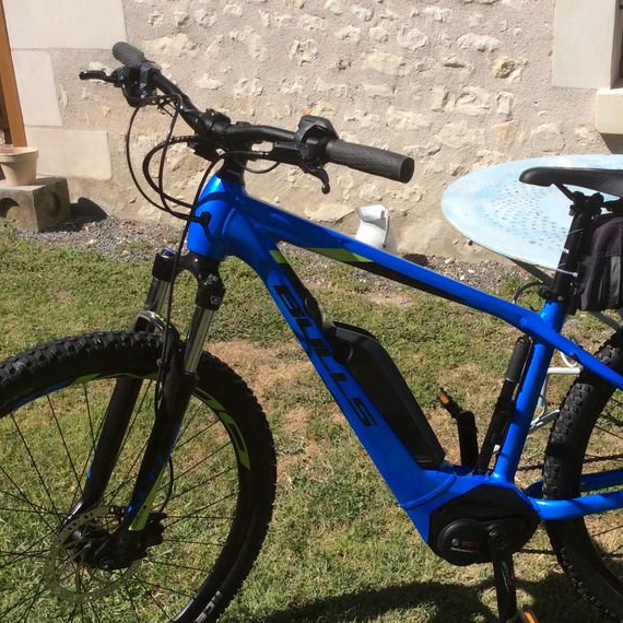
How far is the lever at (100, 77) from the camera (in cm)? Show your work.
Edge pixels: (78, 78), (120, 78)
Real size ≈ 6.6 cm
Size in pixels = 120 - 78 = 42 px
Focal length ≈ 1010 px
Depth = focal length × real size / size in pixels = 1010 × 6.6 / 42 = 158.7 cm
